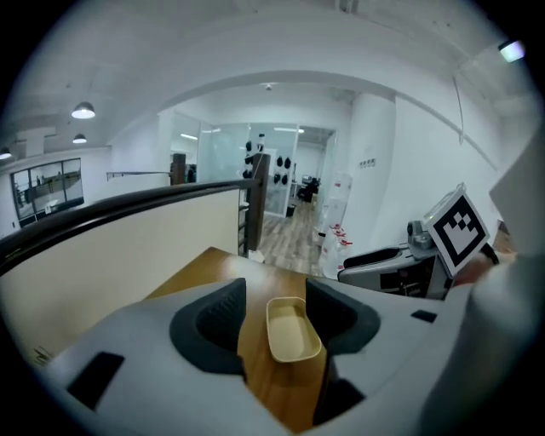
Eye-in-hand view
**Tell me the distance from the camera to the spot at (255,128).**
287.4 cm.

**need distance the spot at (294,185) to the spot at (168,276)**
478.6 cm.

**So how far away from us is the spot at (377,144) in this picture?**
118.0 cm.

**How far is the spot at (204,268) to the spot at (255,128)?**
346.8 cm.

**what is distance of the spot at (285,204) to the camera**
330.6 cm.

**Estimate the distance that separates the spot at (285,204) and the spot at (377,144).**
239.7 cm.

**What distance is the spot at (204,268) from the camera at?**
42.5 cm.

